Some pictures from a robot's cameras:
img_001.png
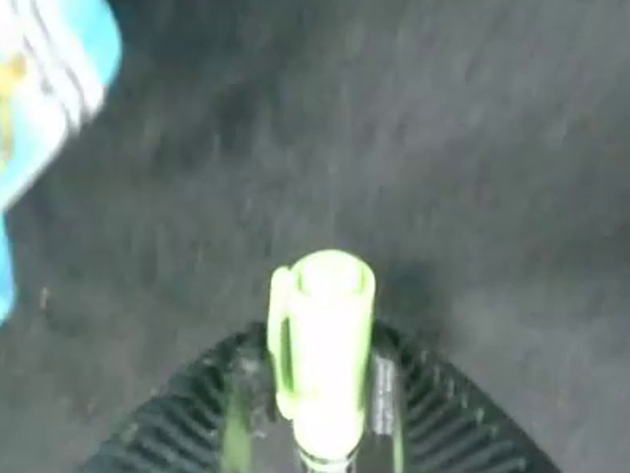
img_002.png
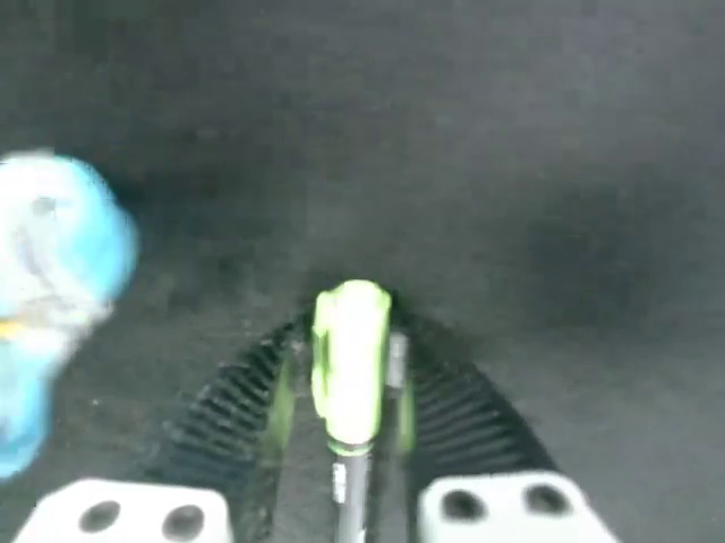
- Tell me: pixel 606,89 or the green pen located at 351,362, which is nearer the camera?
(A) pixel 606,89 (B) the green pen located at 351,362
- (A) pixel 606,89
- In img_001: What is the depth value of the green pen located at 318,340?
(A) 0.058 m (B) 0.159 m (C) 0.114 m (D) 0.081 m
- (C) 0.114 m
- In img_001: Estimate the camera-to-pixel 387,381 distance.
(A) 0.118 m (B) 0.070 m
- (A) 0.118 m
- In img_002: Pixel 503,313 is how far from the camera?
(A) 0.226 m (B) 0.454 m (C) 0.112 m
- (C) 0.112 m
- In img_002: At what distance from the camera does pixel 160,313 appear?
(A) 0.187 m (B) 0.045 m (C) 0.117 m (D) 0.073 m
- (C) 0.117 m
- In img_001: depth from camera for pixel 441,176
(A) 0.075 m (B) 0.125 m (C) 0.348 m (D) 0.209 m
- (B) 0.125 m
